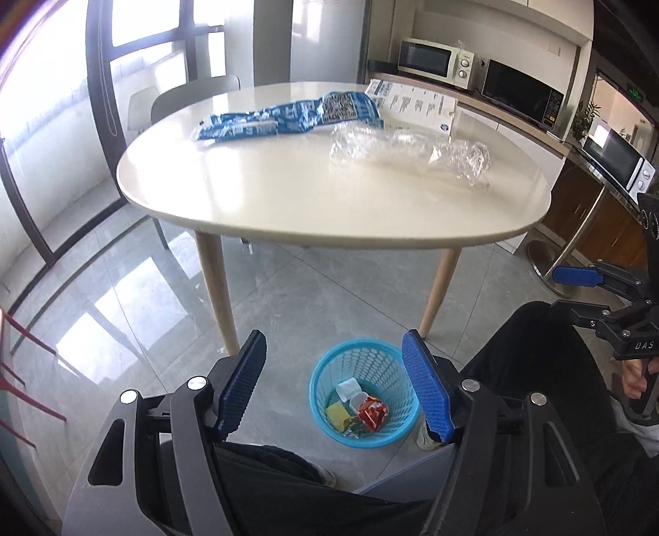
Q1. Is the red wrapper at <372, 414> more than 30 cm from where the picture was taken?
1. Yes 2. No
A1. 1

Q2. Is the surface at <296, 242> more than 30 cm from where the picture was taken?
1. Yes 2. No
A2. 2

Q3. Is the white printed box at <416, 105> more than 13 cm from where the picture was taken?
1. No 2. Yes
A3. 2

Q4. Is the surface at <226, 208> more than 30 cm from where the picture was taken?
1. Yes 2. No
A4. 2

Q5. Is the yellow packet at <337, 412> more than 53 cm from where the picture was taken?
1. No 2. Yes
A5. 2

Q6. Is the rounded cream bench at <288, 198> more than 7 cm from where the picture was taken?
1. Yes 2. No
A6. 1

